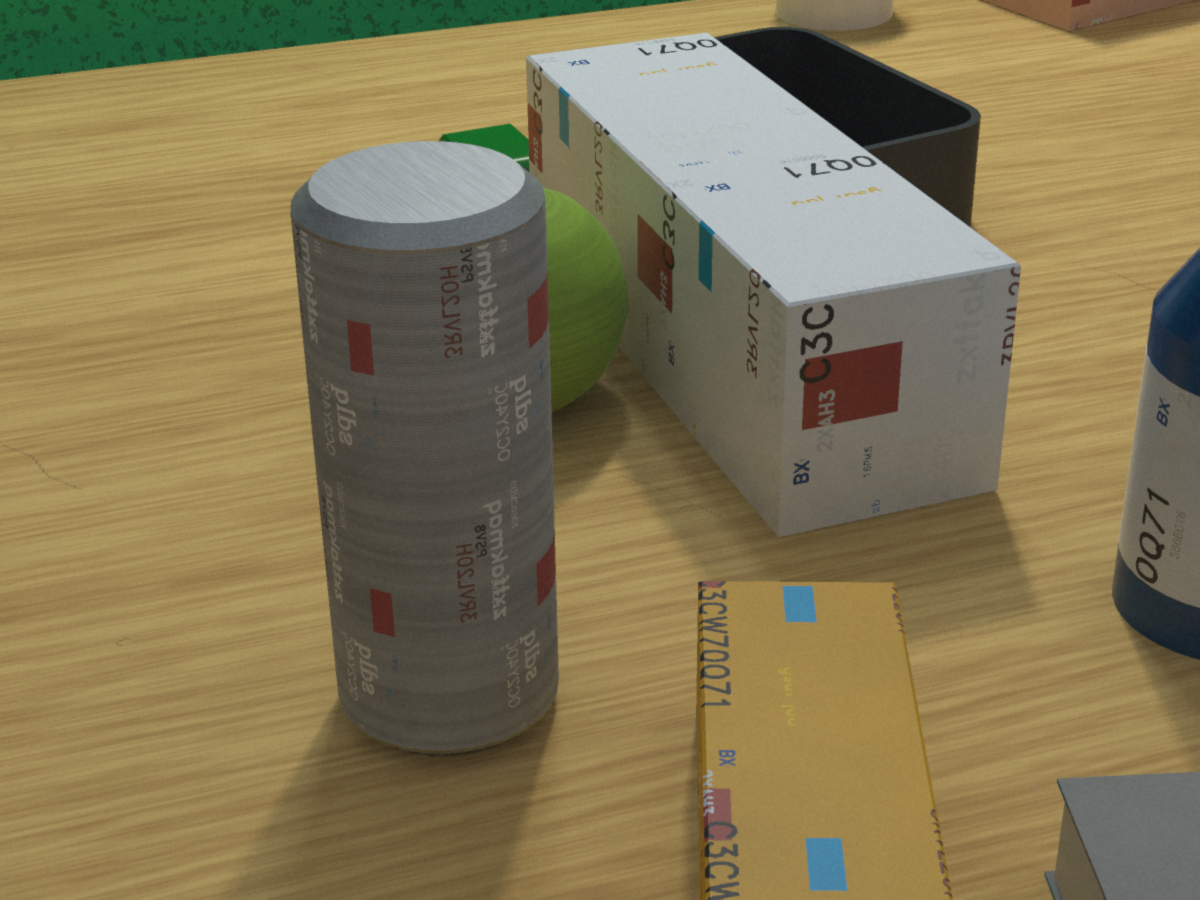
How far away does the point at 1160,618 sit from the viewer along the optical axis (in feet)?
1.58

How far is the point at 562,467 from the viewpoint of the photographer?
22.23 inches

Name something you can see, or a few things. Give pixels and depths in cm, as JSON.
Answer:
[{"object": "can", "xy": [432, 439], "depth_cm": 40.4}]

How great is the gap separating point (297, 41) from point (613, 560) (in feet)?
1.65

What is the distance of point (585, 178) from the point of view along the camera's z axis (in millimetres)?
630

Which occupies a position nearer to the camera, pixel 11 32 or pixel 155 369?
pixel 155 369

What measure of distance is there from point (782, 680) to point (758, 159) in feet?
0.72

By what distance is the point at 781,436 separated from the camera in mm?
514

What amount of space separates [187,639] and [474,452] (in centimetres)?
12.5

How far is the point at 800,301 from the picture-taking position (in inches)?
19.51

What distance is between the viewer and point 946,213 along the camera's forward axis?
0.54 m

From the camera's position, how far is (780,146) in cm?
58.9

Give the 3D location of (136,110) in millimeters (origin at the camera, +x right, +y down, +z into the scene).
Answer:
(-199, -145, 830)

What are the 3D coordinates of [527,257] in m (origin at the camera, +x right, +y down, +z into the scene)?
(-0.015, -0.039, 0.397)

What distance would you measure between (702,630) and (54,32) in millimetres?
600

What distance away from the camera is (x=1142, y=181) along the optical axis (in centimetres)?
74.8

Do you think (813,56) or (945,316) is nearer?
(945,316)

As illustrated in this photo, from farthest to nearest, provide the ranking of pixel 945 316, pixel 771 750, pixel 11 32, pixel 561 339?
pixel 11 32, pixel 561 339, pixel 945 316, pixel 771 750
